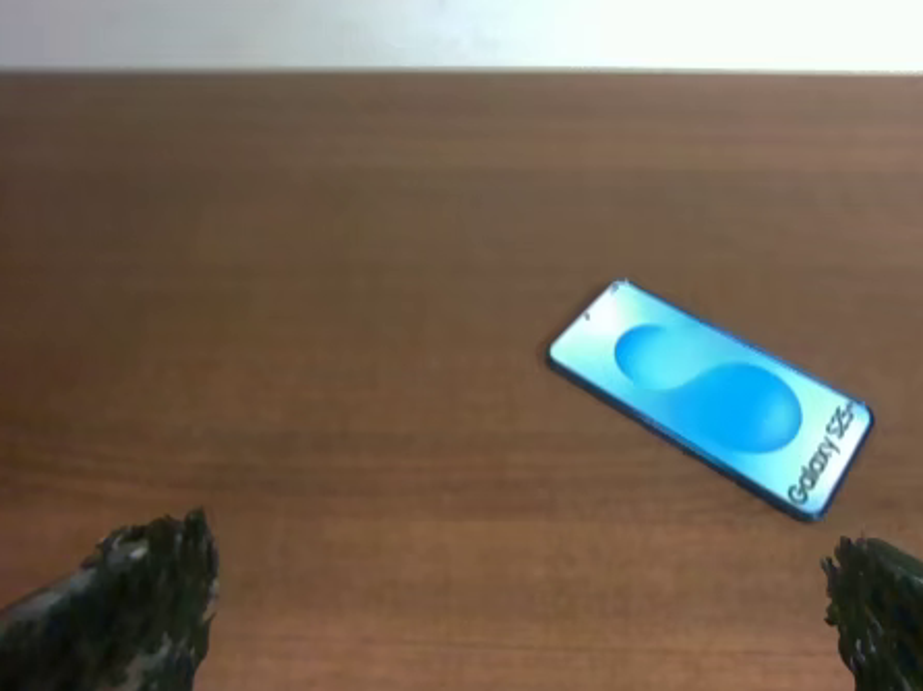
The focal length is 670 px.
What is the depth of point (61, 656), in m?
0.068
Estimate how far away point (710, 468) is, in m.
0.327
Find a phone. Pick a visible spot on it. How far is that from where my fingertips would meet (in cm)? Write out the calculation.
Where the fingertips would meet: pixel (529, 570), depth ≈ 9.5 cm
Phone: pixel (706, 389), depth ≈ 34.9 cm
Forward = object depth - fingertip depth = 34.9 - 9.5 = 25.4 cm
Right of the fingertips ≈ 9.0 cm
Down from the fingertips ≈ -0.4 cm
Distance = √(forward² + right² + down²) = √(25.4² + 9.0² + (-0.4)²) = 27.0 cm
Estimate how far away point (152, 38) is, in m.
0.582
